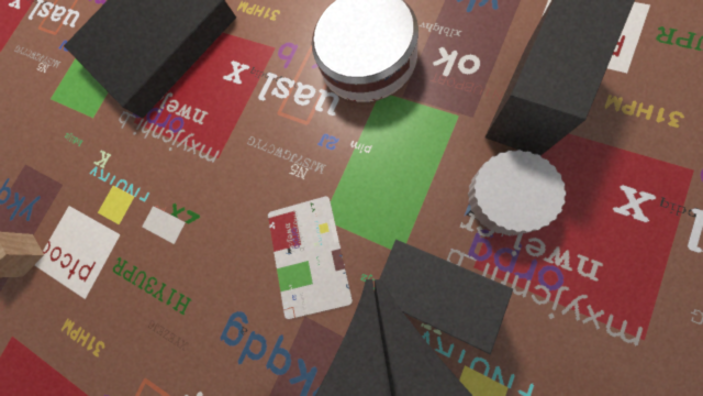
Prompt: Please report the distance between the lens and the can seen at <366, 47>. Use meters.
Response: roughly 0.227 meters

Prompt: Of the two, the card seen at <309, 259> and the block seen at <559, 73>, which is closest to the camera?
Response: the block

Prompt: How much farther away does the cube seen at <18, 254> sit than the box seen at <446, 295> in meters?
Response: roughly 0.098 meters

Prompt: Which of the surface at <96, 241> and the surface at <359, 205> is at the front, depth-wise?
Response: the surface at <359, 205>

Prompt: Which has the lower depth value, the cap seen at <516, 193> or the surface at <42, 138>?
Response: the cap seen at <516, 193>

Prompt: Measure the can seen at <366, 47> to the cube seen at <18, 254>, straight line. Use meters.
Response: roughly 0.349 meters

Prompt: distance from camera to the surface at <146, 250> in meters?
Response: roughly 0.263 meters

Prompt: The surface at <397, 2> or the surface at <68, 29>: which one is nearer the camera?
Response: the surface at <397, 2>

